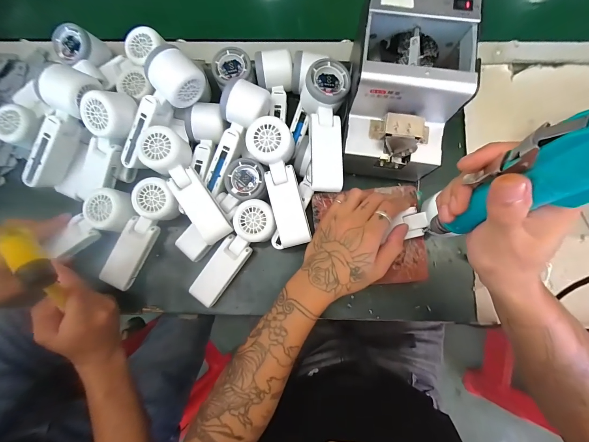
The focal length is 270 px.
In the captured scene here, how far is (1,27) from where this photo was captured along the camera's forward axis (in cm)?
55.9

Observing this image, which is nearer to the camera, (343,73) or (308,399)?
(343,73)

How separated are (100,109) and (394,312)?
47.8cm

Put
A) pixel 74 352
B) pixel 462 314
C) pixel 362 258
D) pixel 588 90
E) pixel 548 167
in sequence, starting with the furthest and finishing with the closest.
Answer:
pixel 588 90 > pixel 462 314 > pixel 74 352 > pixel 362 258 > pixel 548 167

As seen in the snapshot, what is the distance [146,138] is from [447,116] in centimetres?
38.6

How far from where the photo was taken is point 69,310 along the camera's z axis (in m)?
0.322

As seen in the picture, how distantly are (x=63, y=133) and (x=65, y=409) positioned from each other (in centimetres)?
54.2

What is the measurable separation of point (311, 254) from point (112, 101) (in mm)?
321

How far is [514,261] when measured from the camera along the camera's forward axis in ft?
0.687

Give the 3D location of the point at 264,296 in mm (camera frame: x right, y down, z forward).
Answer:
(-44, 112, 401)

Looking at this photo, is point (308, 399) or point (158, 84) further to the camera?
point (308, 399)

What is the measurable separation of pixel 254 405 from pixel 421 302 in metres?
0.259

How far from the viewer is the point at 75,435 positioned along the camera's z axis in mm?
584

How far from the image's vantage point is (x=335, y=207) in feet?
1.133

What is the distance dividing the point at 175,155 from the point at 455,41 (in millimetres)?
372

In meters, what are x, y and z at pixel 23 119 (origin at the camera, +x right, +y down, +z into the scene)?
(-0.397, -0.149, 0.398)

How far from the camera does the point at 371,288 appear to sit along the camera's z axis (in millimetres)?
393

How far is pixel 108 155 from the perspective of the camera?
1.269ft

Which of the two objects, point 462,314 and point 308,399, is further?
point 308,399

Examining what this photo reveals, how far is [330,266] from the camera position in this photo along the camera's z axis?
31.5 centimetres

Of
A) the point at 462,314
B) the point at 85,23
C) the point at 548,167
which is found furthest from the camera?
the point at 85,23

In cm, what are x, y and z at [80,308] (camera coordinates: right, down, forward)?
(-26.1, 10.7, 33.1)

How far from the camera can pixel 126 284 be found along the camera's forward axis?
1.262 ft
